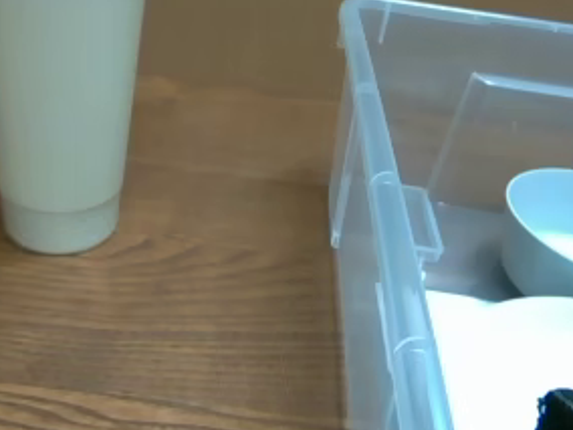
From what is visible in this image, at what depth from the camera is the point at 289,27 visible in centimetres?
58.5

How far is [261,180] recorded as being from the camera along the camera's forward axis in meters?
0.476

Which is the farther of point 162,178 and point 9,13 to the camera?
point 162,178

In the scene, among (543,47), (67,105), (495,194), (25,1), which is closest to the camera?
(25,1)

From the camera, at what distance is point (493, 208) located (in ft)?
1.591

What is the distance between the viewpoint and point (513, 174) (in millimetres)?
473

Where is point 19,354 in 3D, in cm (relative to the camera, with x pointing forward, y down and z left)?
(30.6, 6.7, 12.8)

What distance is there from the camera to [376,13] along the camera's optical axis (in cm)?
40.7

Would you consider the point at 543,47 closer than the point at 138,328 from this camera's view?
No

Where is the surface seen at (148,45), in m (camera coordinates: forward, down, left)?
(0.588, -0.156, 0.128)

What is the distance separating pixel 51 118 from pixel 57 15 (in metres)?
0.055

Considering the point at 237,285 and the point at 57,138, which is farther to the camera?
the point at 237,285

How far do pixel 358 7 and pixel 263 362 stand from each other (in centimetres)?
21.9

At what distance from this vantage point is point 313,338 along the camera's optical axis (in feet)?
1.154

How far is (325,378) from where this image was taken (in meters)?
0.329

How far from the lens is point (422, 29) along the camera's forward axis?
41.8 centimetres

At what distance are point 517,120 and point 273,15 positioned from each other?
0.779 ft

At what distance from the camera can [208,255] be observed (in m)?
0.393

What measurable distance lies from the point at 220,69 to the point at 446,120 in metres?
0.239

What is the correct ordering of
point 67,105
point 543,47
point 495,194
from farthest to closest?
point 495,194
point 543,47
point 67,105

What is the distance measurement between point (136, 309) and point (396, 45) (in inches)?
9.11

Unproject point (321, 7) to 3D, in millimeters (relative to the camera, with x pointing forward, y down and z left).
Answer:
(576, -183, -30)

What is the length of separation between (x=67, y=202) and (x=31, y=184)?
0.85 inches
